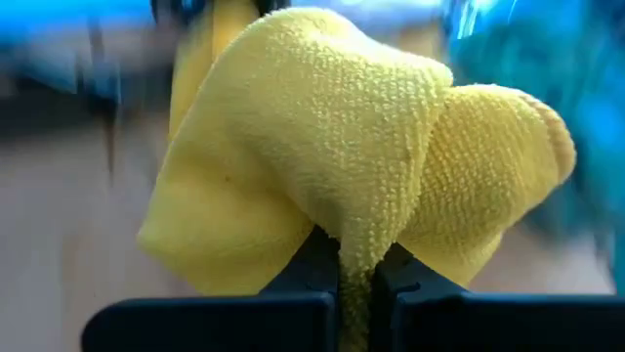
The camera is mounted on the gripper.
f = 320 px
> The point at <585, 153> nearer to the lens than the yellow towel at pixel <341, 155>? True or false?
False.
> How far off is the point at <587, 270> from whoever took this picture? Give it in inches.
About 12.0 inches.
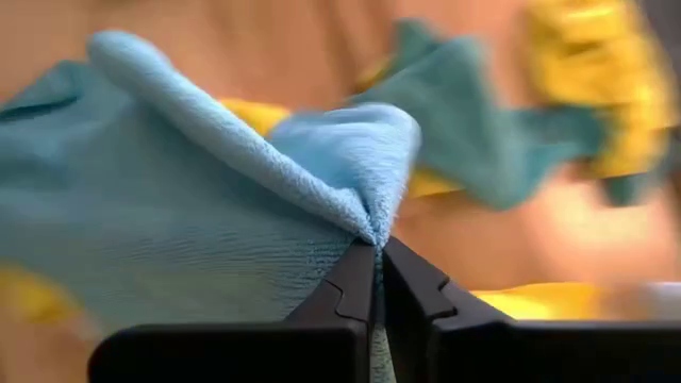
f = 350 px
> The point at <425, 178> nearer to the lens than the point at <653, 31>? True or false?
True.
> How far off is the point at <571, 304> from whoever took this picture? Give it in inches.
About 14.7 inches.
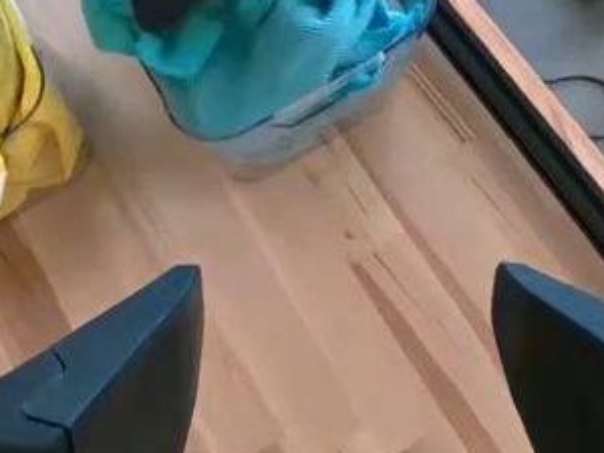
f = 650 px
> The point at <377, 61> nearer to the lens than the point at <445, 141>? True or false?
True.
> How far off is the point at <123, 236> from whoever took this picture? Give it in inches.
About 17.7 inches.
